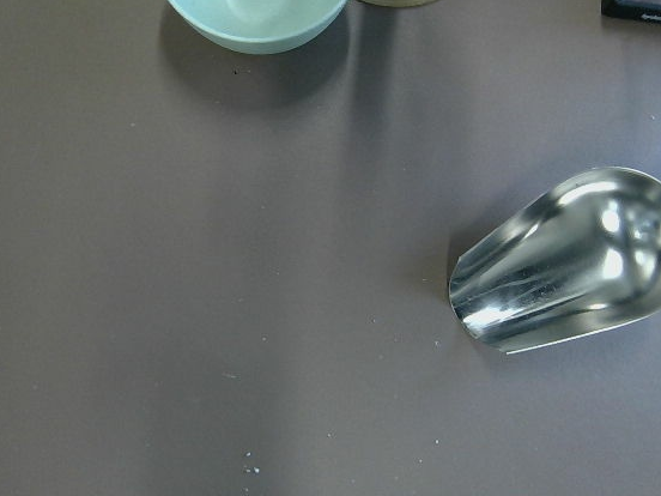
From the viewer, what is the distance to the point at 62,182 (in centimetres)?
37.3

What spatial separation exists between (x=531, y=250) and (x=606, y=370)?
0.323ft

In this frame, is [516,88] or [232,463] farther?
[516,88]

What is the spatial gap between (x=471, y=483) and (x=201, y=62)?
337 mm

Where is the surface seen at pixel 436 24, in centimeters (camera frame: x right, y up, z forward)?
(7.7, 16.2, 40.0)

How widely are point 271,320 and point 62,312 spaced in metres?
0.14

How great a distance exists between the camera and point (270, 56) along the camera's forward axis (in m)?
0.39

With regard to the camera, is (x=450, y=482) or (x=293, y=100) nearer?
(x=450, y=482)

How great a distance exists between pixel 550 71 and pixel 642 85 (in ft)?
0.22

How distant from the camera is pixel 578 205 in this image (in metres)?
0.35

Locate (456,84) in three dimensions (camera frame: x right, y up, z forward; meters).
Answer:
(0.090, 0.117, 0.394)

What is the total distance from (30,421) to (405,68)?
345 mm

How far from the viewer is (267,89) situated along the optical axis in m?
0.39

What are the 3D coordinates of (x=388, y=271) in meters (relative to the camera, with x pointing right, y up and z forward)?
(0.039, -0.016, 0.375)

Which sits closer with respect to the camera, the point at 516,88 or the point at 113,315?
the point at 113,315

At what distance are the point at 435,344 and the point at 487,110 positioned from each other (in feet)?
0.55

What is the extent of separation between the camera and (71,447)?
0.35 meters

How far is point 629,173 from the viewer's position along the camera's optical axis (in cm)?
35.3

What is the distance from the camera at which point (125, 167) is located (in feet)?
1.24

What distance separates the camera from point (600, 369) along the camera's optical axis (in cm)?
37.3

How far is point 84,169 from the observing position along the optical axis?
1.231 feet
